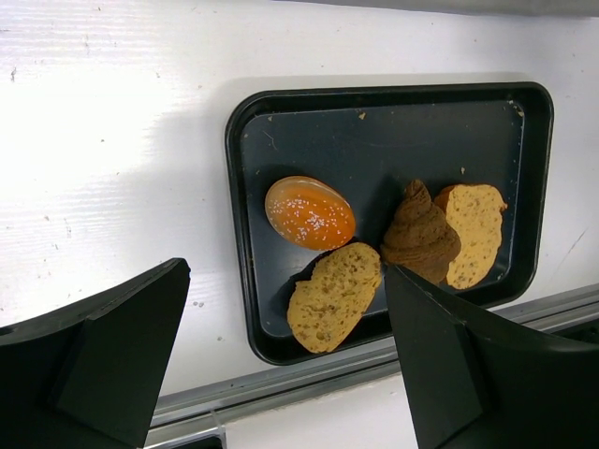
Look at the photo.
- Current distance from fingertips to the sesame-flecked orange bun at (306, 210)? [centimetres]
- 14.0 cm in a straight line.
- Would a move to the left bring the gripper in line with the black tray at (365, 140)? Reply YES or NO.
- NO
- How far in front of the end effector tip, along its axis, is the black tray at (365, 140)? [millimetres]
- 194 mm more.
